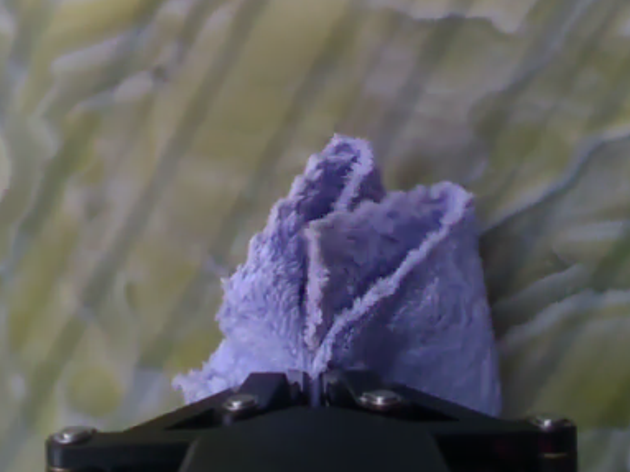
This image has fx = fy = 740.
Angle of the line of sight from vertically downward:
12 degrees
